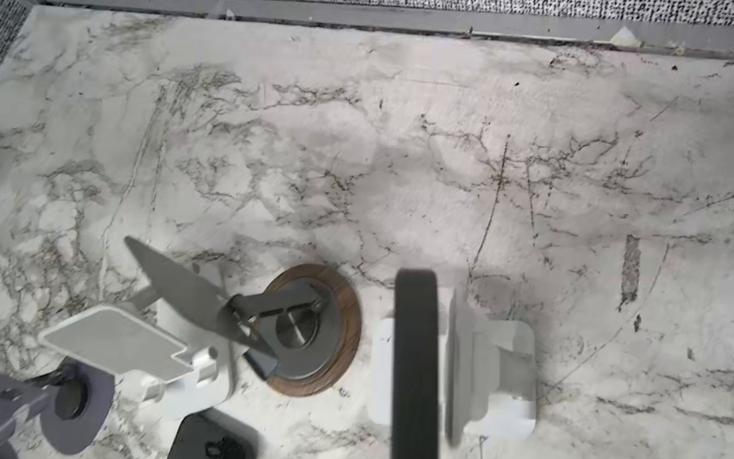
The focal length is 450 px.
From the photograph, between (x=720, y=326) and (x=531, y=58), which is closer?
(x=720, y=326)

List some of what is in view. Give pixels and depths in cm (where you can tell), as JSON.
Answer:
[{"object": "white stand", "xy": [502, 372]}, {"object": "wall rail", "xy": [543, 29], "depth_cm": 35.9}]

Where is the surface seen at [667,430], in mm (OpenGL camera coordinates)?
(168, -105, -236)

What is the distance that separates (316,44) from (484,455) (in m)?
0.361

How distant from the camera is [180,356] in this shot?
0.341 m

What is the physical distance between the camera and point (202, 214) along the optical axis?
431mm

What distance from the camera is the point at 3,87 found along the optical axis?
2.133 feet

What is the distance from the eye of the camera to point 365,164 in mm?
376

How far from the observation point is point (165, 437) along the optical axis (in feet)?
1.215

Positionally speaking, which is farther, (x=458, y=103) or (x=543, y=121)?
(x=458, y=103)

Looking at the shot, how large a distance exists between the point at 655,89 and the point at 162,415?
1.440ft

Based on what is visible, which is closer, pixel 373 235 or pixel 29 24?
pixel 373 235

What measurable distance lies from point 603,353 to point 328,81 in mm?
308

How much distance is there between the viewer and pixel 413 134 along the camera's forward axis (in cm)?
36.5

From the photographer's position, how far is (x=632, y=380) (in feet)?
0.821

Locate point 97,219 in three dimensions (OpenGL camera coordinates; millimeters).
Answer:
(-274, 9, -489)

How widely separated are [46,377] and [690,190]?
0.521 m

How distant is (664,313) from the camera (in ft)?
0.834
